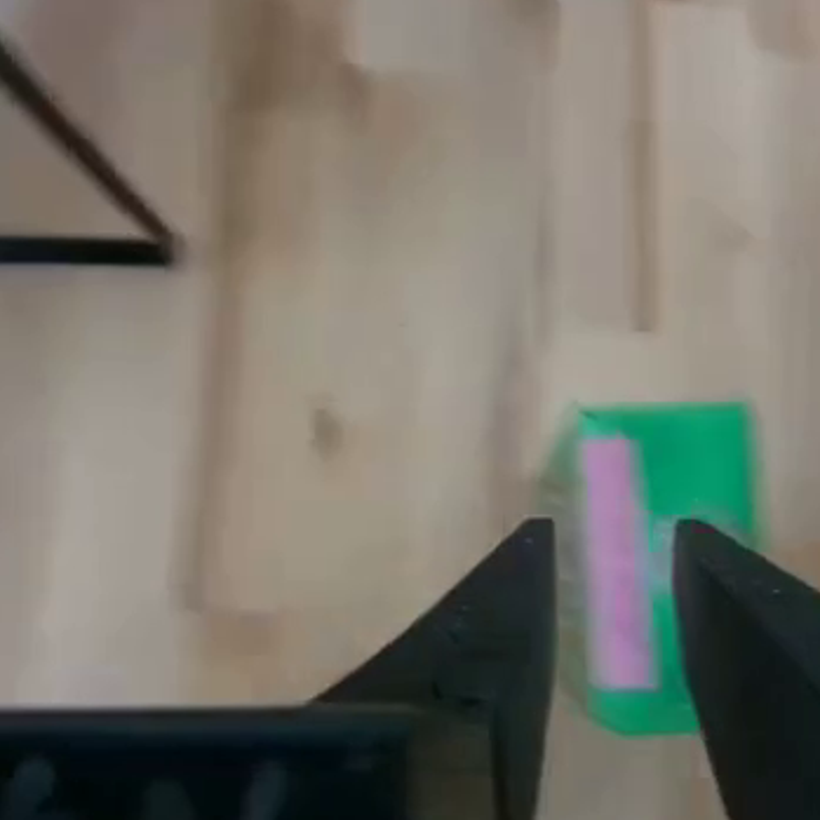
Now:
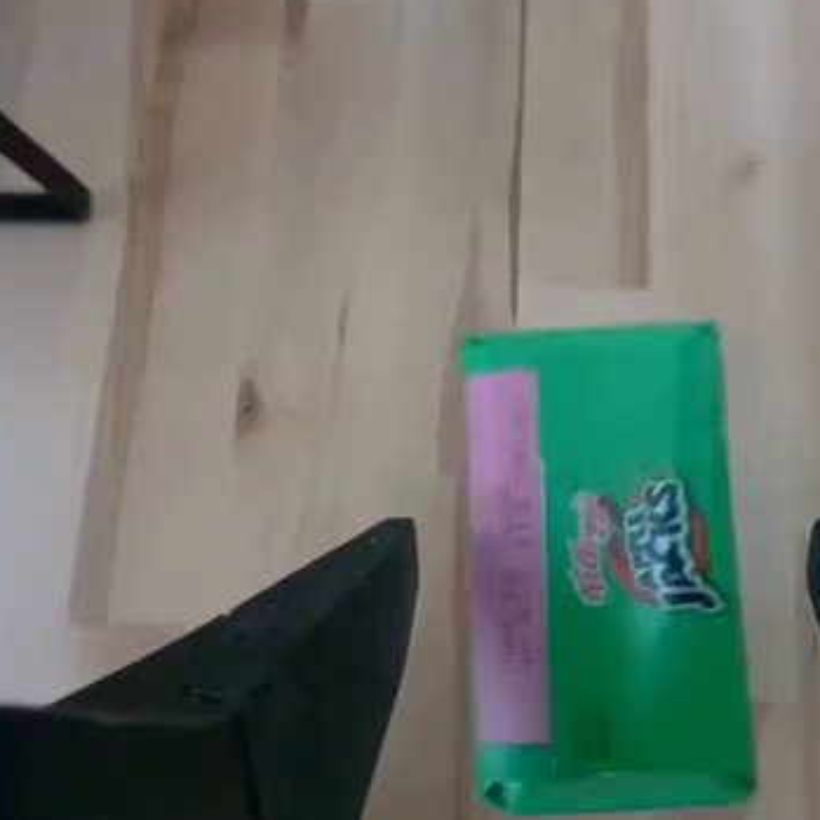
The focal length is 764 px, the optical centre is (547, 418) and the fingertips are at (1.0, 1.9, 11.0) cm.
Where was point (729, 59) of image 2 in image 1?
[722, 142]
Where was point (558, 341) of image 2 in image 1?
[646, 416]
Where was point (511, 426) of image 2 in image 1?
[615, 477]
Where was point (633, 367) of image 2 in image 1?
[698, 435]
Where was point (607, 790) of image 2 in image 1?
[683, 718]
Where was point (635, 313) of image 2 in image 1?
[646, 353]
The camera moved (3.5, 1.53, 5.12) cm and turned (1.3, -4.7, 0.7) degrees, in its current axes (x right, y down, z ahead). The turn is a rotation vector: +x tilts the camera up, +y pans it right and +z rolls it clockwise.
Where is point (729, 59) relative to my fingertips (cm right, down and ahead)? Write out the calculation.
Match in image 1: (722, 142)
Lens distortion: small
Without the rotation = (722, 142) rotated by (-1.3, 4.7, -0.7) degrees = (784, 153)
Disparity in y = 153 - 59 = 94 px
Pixels from centre = 153 - 418 = -265 px
Depth = (focal length · move down - pixels from centre · move ahead) / disparity = (764 · 1.53 - (-265) · 5.12) / 94 = (1168.92 - (-1356.8)) / 94 = 2525.72 / 94 = 26.9 cm
Right of the camera = (x - centre x) · depth / focal length = (729 - 547) · 26.9 / 764 = 6.4 cm
Down from the camera = (y - centre y) · depth / focal length = (59 - 418) · 26.9 / 764 = -12.6 cm
From the fingertips = (right, down, depth) - fingertips = (6.4, -12.6, 26.9) - (1.0, 1.9, 11.0) = (5.4, -14.5, 15.9) cm
Between the fingers? no
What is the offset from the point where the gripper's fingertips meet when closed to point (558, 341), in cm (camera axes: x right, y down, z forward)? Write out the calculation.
Match in image 1: (646, 416)
Lens distortion: small
Without the rotation = (646, 416) rotated by (-1.3, 4.7, -0.7) degrees = (711, 432)
Disparity in x = 711 - 558 = 153 px
Pixels from centre = 711 - 547 = 164 px
Depth = (focal length · move right - pixels from centre · move ahead) / disparity = (764 · 3.5 - 164 · 5.12) / 153 = (2674 - 839.68) / 153 = 1834.32 / 153 = 12.0 cm
Right of the camera = (x - centre x) · depth / focal length = (558 - 547) · 12.0 / 764 = 0.2 cm
Down from the camera = (y - centre y) · depth / focal length = (341 - 418) · 12.0 / 764 = -1.2 cm
From the fingertips = (right, down, depth) - fingertips = (0.2, -1.2, 12.0) - (1.0, 1.9, 11.0) = (-0.8, -3.1, 1.0) cm
Between the fingers? no
